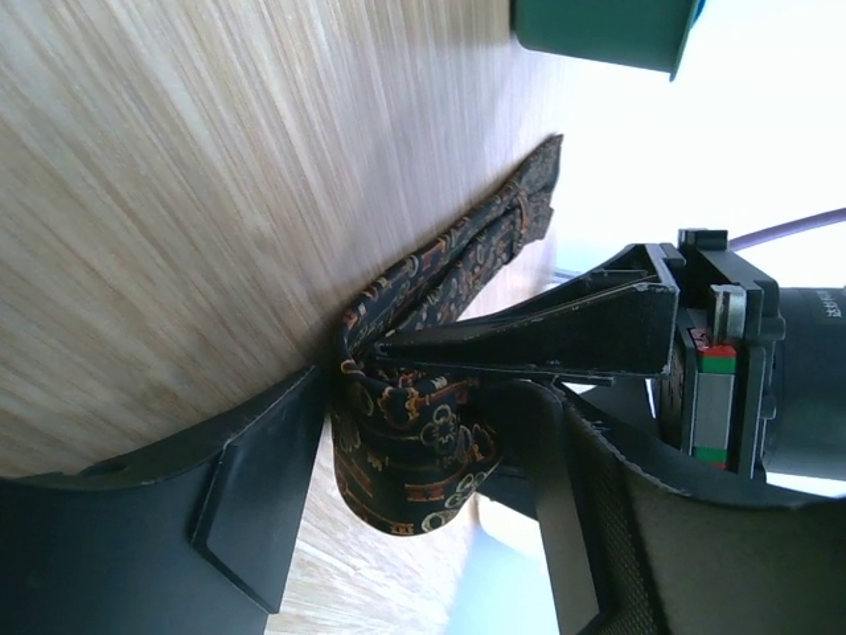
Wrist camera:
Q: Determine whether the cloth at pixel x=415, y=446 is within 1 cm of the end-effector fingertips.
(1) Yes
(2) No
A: 2
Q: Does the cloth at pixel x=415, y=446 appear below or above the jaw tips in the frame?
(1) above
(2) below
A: 2
